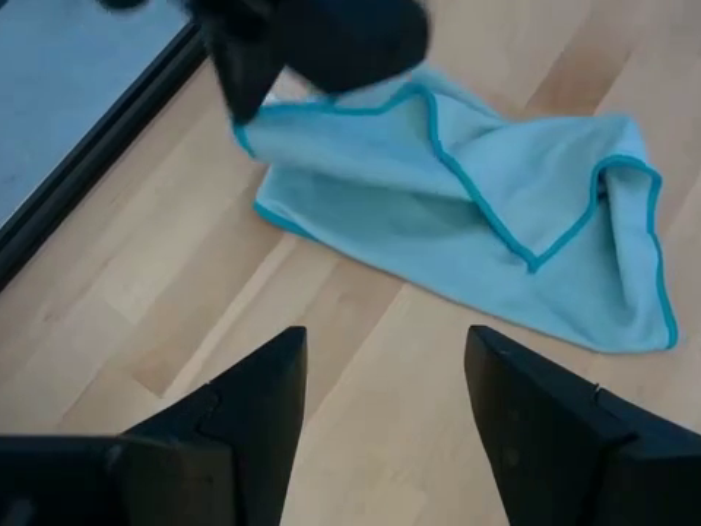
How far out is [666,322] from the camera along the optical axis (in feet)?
1.083

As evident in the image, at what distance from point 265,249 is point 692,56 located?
0.380m

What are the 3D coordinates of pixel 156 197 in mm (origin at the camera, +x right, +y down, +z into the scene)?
(-148, -50, 359)

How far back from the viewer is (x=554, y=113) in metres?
0.374

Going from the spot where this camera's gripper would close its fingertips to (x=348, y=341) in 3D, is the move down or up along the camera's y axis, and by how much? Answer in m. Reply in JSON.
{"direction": "down", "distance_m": 0.034}

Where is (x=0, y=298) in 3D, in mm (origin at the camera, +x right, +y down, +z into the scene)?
(-258, 26, 342)

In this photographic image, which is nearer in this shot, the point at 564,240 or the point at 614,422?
the point at 614,422

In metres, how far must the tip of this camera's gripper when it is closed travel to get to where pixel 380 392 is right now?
0.223

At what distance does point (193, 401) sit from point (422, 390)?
271 mm

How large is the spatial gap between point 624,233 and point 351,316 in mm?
209

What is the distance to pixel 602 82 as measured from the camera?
381 millimetres

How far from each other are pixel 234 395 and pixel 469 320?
282 mm

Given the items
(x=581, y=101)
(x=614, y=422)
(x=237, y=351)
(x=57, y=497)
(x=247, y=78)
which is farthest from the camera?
(x=581, y=101)

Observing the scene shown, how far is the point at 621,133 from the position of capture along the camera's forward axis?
353 millimetres

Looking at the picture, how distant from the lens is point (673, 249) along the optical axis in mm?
345

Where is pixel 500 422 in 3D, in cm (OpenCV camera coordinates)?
(2.8, 3.0, 8.7)

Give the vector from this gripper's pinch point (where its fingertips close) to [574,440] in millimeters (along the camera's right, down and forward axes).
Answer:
(22, 4, -45)

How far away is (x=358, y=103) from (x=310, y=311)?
0.170 metres

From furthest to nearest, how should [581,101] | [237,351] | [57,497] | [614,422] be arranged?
[581,101], [237,351], [614,422], [57,497]

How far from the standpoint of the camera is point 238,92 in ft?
0.850

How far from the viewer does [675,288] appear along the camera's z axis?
33.8cm

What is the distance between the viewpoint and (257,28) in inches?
8.21

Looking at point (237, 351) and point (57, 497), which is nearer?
point (57, 497)

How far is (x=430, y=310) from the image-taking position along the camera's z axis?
1.101ft

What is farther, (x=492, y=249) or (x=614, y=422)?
(x=492, y=249)

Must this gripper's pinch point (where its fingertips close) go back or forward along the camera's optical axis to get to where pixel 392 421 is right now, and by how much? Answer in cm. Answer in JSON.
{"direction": "forward", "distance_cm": 20.7}

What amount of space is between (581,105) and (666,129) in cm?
6.7
